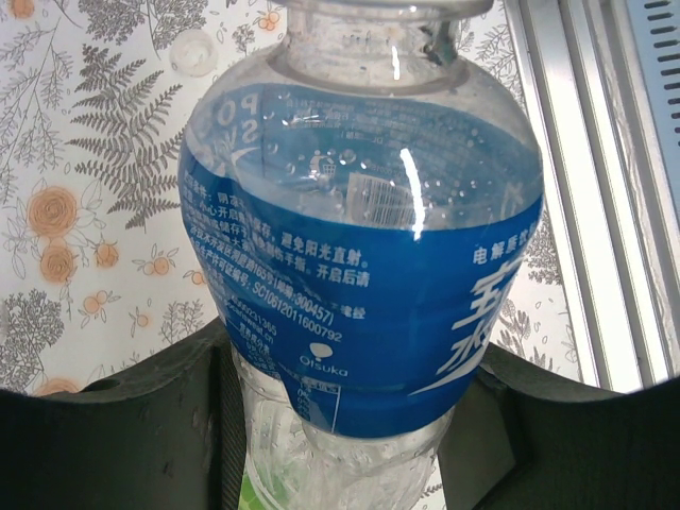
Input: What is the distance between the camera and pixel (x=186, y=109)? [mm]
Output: About 324 mm from the camera.
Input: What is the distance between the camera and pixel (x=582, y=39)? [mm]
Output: About 314 mm from the camera.
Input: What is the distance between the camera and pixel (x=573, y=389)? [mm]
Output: About 71 mm from the camera.
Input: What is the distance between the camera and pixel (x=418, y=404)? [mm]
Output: About 73 mm from the camera.
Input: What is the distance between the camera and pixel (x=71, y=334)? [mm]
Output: About 311 mm from the camera.
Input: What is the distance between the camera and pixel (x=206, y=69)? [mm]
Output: About 326 mm from the camera.
